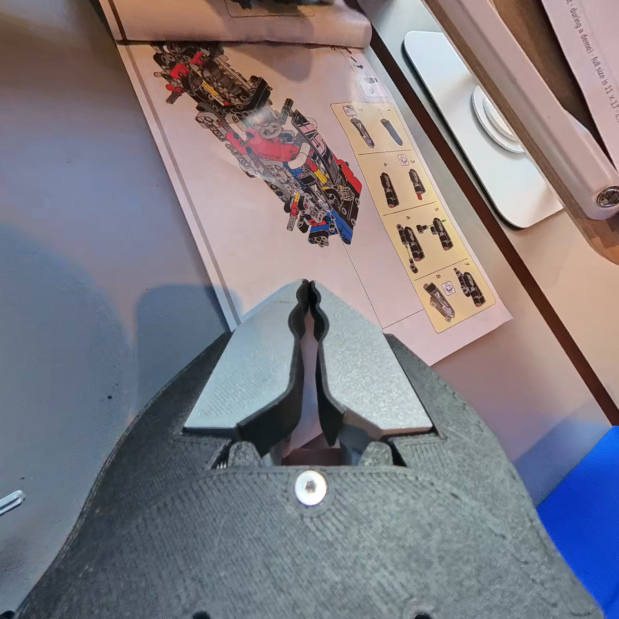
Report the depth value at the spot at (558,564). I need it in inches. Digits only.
1.7

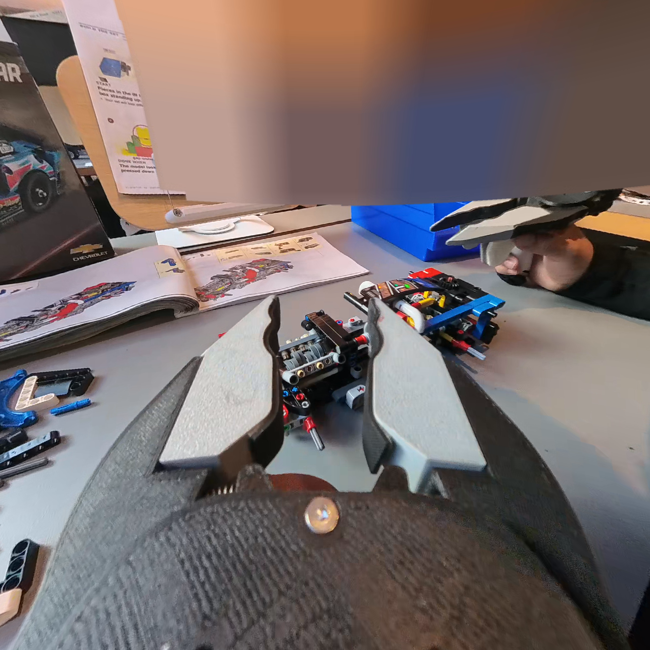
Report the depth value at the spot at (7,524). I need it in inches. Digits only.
6.0

